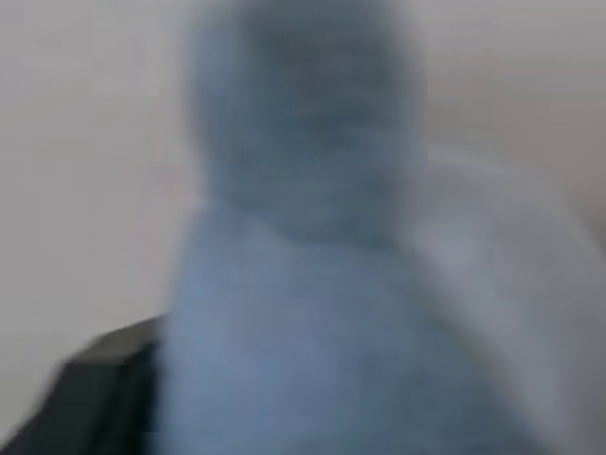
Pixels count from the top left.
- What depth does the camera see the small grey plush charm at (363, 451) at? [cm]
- Approx. 6.3cm
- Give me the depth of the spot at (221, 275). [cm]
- Approx. 7.9cm
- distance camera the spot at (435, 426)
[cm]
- Approx. 6.3cm
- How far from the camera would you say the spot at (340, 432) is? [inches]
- Approx. 2.5in
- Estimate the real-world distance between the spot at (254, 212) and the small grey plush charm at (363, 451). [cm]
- Approx. 2.6cm
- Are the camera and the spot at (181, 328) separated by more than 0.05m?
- Yes
